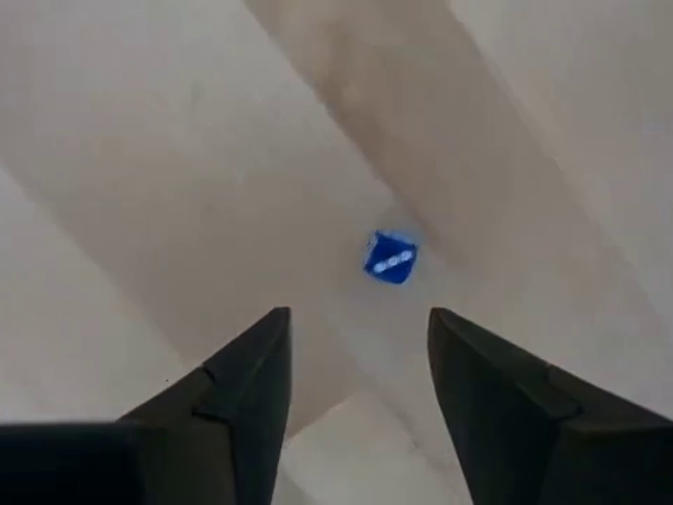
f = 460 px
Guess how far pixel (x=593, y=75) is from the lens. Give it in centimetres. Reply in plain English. Its depth is about 14.3 centimeters.
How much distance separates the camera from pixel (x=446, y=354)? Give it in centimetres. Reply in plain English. Around 9.5 centimeters.
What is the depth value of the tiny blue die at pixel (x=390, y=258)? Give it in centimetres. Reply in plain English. The camera is 14.9 centimeters from the tiny blue die at pixel (x=390, y=258).
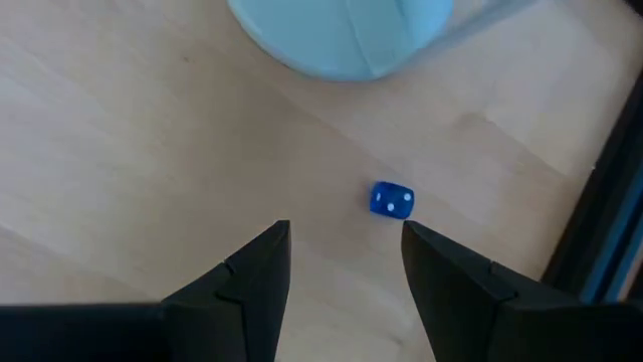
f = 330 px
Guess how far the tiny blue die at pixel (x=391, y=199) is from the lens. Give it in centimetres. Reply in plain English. Its depth is about 13.5 centimeters.
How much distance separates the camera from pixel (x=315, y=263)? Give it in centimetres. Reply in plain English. Around 13.7 centimeters.
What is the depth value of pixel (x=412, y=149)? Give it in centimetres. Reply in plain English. The camera is 14.7 centimeters from pixel (x=412, y=149).
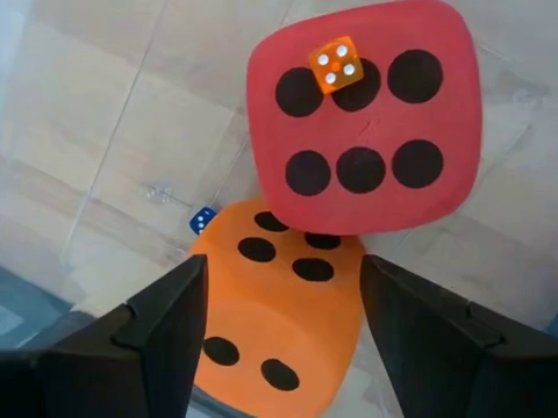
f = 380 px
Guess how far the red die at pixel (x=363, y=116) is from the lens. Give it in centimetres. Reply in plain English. Its depth is about 13.3 centimeters.
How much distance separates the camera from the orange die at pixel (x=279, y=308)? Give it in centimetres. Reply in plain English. Around 14.0 centimeters.
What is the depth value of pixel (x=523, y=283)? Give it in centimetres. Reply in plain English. The camera is 22.5 centimeters from pixel (x=523, y=283).
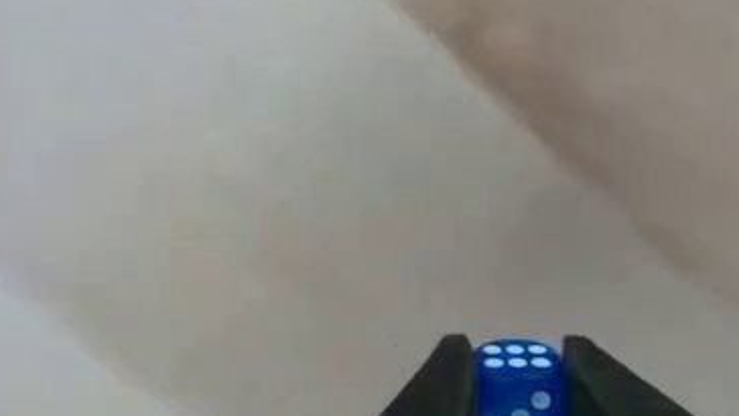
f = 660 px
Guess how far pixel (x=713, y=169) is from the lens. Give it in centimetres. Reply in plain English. Its depth is about 11.5 centimeters.
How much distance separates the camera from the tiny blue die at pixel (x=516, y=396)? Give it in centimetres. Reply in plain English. Around 9.7 centimeters.
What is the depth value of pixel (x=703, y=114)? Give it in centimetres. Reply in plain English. The camera is 11.3 centimeters from pixel (x=703, y=114).
